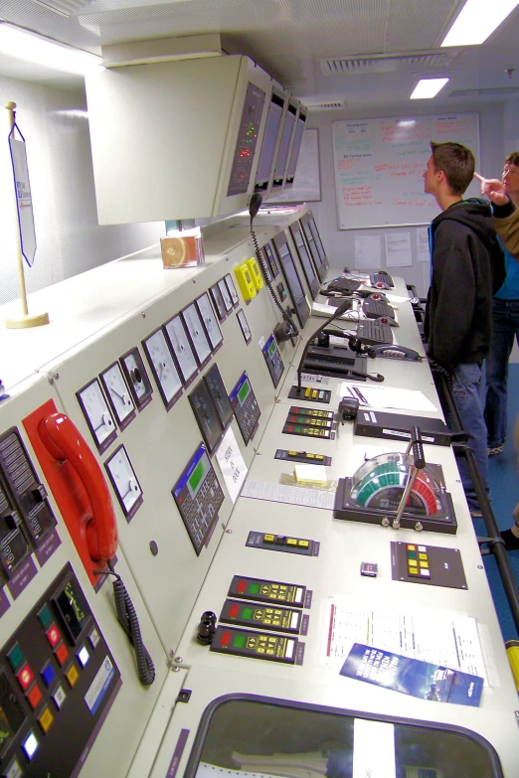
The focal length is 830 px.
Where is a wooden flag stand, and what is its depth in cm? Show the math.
Position in the image: (24, 316)
Edges: (10, 101), (26, 326)
Size in the image = √((26 - 10)² + (326 - 101)²) = 226 px
Physical size ≈ 39.3 cm
Depth = focal length · physical size / size in the image = 830 · 39.3 / 226 = 144.3 cm
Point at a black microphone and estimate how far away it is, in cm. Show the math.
Position in the image: (315, 334)
Edges: (296, 392), (346, 299)
Size in the image = √((346 - 296)² + (392 - 299)²) = 106 px
Physical size ≈ 29.7 cm
Depth = focal length · physical size / size in the image = 830 · 29.7 / 106 = 232.6 cm
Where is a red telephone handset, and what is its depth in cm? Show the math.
Position in the image: (89, 478)
Edges: (56, 412), (111, 555)
Size in the image = √((111 - 56)² + (555 - 412)²) = 153 px
Physical size ≈ 21.2 cm
Depth = focal length · physical size / size in the image = 830 · 21.2 / 153 = 115.0 cm
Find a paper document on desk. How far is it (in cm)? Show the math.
Position in the image: (406, 635)
Edges: (326, 625), (479, 647)
Size in the image = √((479 - 326)² + (647 - 625)²) = 155 px
Physical size ≈ 26.0 cm
Depth = focal length · physical size / size in the image = 830 · 26.0 / 155 = 139.2 cm
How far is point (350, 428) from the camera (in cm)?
211.5
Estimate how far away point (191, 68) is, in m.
2.057
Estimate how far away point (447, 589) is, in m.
1.494
